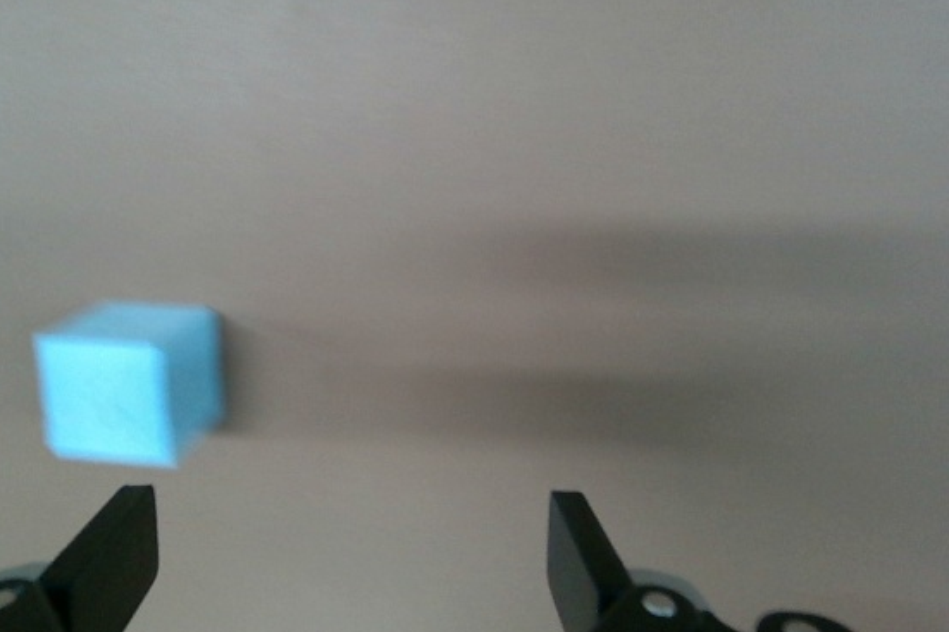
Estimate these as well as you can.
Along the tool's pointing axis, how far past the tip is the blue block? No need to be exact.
135 millimeters
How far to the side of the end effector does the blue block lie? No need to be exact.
left 111 millimeters
